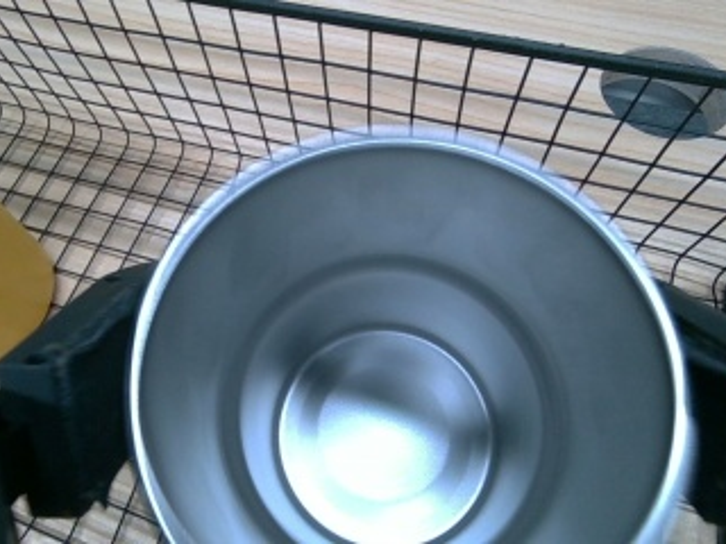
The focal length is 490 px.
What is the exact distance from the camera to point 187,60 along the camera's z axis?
221 mm

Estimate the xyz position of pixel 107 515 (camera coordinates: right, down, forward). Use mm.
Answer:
(-75, 72, 140)

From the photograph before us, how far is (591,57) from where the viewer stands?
11.6 cm

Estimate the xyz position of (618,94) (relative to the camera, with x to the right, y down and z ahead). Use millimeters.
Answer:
(102, -72, 203)

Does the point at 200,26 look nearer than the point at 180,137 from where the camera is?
No

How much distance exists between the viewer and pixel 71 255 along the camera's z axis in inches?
7.00

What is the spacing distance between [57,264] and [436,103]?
161 millimetres

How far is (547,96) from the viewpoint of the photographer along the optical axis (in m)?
0.204

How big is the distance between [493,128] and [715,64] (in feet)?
0.317

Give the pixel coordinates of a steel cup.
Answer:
(409, 350)

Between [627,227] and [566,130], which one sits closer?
[627,227]

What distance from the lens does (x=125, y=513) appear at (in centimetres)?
14.0

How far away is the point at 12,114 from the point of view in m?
0.209

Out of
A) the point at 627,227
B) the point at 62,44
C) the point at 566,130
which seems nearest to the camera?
the point at 627,227

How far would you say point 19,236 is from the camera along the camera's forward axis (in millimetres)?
153

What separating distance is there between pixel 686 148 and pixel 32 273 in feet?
0.784

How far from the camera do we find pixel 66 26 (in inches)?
9.23

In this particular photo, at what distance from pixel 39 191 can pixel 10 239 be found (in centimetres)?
5.4
